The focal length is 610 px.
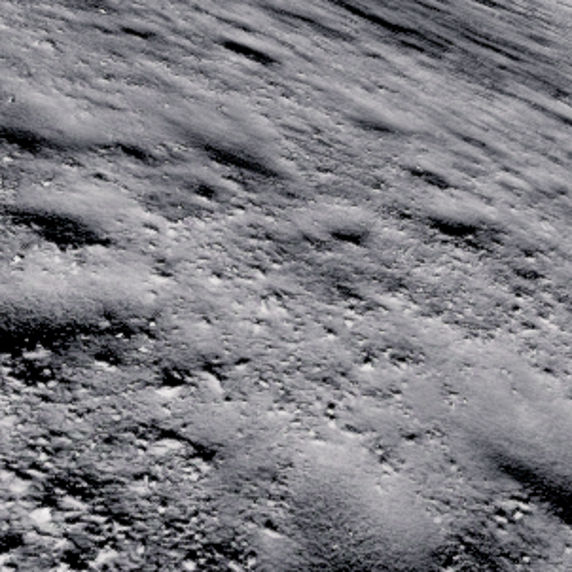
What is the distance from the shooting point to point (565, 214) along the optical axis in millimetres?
7243

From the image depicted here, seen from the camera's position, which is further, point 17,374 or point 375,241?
point 375,241

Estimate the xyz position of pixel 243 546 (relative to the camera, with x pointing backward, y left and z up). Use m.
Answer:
(-3.03, 0.17, -1.21)

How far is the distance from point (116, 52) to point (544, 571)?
6.43 m

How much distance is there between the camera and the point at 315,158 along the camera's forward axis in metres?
6.37

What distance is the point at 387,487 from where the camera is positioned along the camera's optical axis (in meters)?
3.46

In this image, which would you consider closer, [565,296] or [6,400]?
[6,400]

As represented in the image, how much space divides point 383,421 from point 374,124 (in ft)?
15.8

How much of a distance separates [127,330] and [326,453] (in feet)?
4.58

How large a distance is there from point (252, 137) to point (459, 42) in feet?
29.5

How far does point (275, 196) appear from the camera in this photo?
18.2 ft

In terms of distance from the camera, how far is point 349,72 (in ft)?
29.2

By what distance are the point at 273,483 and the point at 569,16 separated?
25.7 m

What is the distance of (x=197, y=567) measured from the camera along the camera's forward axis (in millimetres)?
2911

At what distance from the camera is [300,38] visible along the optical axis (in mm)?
9421

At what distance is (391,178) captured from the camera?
6.53 m

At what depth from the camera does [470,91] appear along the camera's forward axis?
10.3 m

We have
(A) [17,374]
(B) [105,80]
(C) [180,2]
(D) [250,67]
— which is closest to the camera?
(A) [17,374]

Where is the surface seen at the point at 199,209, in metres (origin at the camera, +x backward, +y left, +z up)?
(-5.06, 0.66, 0.64)

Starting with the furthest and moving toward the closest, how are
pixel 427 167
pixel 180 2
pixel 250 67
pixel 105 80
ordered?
pixel 180 2 > pixel 250 67 > pixel 427 167 > pixel 105 80

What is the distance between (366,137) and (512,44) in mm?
10496

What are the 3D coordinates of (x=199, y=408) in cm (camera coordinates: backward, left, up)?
(-357, 45, -66)

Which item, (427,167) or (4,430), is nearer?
(4,430)
